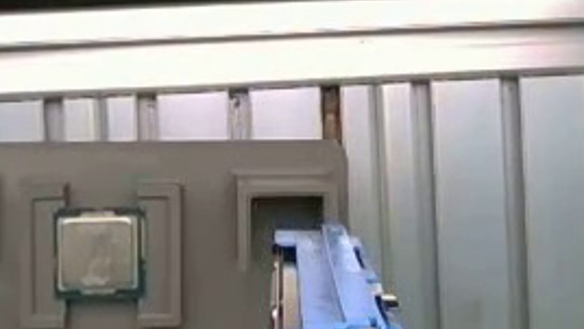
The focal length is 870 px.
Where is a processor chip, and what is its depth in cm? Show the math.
Position in the image: (99, 242)
Edge pixels: (99, 210), (99, 297)
Apparent size = 297 − 210 = 87 px
Real size ≈ 3.6 cm
Distance = focal length × real size / apparent size = 870 × 3.6 / 87 = 36.0 cm
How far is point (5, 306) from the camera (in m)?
0.359
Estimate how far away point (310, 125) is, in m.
0.376
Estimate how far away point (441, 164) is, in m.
0.379
